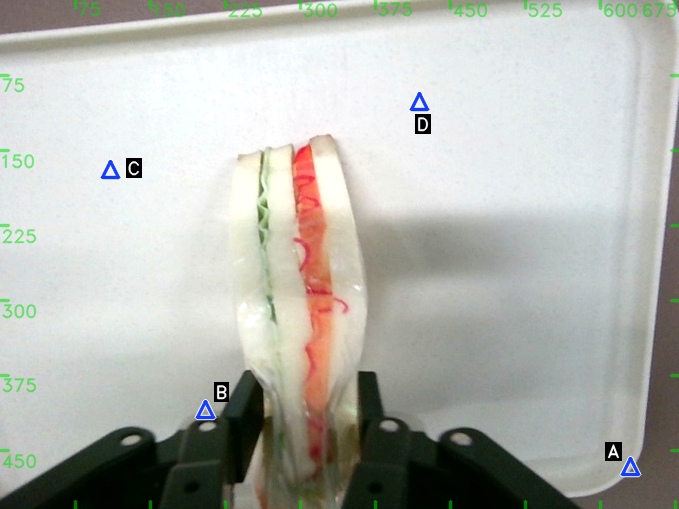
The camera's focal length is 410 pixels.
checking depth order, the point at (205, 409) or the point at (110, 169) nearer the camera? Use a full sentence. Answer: Between the point at (205, 409) and the point at (110, 169), the lens is nearest to the point at (110, 169).
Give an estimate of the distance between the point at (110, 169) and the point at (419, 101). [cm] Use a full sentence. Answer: The 3D distance between the point at (110, 169) and the point at (419, 101) comes to 15.1 cm.
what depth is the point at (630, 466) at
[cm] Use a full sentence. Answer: Looking through the camera, the point at (630, 466) is about 23.6 cm away.
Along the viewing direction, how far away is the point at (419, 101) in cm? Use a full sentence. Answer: Seen from the camera, the point at (419, 101) lies at a depth of 19.1 cm.
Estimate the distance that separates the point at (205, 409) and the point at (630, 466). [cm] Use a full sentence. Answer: A string stretched from the point at (205, 409) to the point at (630, 466) would measure 24.6 cm.
